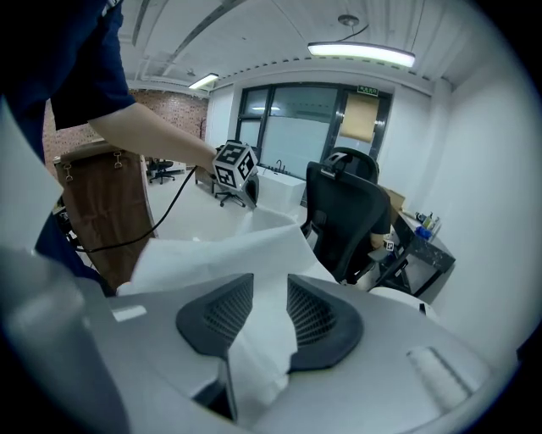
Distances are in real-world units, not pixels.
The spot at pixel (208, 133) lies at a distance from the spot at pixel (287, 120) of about 264 cm.
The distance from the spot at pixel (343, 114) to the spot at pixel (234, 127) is 279 cm.
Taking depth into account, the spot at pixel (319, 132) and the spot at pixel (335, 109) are 54 cm apart.
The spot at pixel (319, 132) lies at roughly 218 cm from the camera.
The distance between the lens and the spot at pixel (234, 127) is 315 cm.
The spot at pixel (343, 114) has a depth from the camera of 181 cm.
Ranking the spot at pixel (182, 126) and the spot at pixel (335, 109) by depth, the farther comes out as the spot at pixel (182, 126).
